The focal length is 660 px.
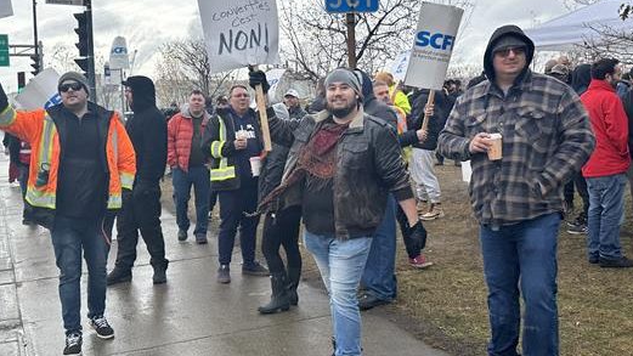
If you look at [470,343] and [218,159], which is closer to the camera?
[470,343]

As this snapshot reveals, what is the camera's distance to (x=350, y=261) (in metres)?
3.95

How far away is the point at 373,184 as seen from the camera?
3.97m

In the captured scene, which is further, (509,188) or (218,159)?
(218,159)

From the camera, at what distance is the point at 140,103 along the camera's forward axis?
637cm

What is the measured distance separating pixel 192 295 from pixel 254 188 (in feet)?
4.01

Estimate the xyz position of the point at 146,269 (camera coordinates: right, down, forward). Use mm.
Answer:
(-1892, 1014, 7234)

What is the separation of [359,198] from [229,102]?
3213mm

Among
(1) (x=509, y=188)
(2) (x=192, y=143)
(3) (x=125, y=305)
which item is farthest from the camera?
(2) (x=192, y=143)

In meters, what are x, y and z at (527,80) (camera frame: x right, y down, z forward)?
(1.18, -0.55, 3.81)

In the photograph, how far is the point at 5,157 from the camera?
95.1 ft

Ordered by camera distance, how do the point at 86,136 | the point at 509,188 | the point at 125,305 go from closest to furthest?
the point at 509,188 → the point at 86,136 → the point at 125,305

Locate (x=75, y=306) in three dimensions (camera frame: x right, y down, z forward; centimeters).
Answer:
(-179, 96, 480)

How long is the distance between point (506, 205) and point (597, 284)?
2705 millimetres

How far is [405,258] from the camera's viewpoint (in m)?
7.28

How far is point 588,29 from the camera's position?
379 inches

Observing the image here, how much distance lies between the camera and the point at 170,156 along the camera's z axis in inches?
333

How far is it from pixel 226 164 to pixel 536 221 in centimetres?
343

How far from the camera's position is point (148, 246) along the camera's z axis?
6.62 metres

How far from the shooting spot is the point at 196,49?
35.1 metres

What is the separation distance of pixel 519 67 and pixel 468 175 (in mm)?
1244

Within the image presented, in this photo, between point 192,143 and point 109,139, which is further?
point 192,143

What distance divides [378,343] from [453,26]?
278 cm
